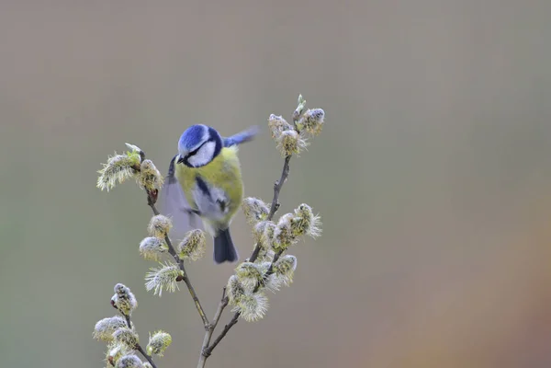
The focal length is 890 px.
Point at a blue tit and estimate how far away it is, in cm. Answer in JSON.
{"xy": [207, 185], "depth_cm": 77.4}
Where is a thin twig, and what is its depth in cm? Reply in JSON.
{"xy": [179, 262], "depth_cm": 59.2}
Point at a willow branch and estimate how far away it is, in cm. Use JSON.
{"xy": [253, 258], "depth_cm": 59.4}
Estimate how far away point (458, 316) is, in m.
1.080
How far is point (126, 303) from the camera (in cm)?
56.0
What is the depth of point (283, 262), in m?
0.574
